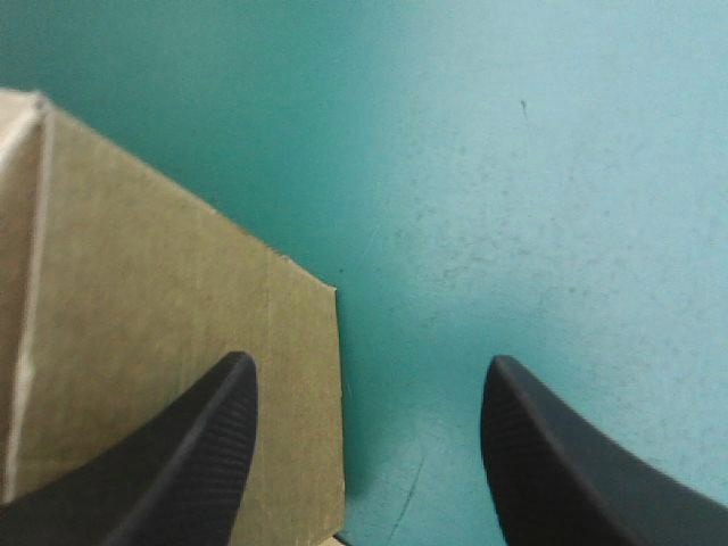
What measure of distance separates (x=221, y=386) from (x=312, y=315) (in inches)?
5.14

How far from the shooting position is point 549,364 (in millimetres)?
250

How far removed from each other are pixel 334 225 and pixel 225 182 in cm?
6.5

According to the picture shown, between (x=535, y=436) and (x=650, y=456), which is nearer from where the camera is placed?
(x=535, y=436)

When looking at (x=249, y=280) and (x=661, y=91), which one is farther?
(x=661, y=91)

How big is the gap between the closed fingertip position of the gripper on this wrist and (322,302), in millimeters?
130

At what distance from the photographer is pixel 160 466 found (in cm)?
7.6

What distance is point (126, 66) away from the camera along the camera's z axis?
12.53 inches

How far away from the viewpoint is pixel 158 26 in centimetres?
31.6

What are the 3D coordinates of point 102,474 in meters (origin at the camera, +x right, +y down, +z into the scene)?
(-0.034, 0.030, 0.074)

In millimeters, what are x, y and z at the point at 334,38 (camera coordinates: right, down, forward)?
(-14, -108, 291)

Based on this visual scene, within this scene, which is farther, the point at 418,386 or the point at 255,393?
the point at 418,386

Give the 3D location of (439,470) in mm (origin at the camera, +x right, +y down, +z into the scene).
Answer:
(35, 101, 255)

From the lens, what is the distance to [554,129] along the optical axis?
0.261 meters

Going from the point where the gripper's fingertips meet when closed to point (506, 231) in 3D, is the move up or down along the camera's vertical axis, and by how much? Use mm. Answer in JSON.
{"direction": "up", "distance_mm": 39}

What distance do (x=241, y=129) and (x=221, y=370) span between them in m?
0.212

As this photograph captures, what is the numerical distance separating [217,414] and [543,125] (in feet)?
0.711

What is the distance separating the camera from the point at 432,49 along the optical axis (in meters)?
0.278

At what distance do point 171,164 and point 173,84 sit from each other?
45 millimetres

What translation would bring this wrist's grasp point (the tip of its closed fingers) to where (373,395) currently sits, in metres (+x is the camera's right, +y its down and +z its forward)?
(0.004, 0.038, 0.144)

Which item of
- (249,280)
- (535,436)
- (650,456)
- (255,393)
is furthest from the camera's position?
(650,456)

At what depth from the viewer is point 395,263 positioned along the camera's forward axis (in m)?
0.271

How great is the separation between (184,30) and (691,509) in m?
0.318

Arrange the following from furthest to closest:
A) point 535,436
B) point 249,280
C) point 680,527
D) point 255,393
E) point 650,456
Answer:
point 650,456 → point 249,280 → point 255,393 → point 535,436 → point 680,527

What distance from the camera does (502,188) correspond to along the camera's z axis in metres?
0.263

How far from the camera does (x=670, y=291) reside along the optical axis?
242 millimetres

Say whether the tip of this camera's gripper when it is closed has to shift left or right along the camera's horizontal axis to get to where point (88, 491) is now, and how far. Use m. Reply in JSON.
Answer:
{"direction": "left", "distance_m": 0.035}
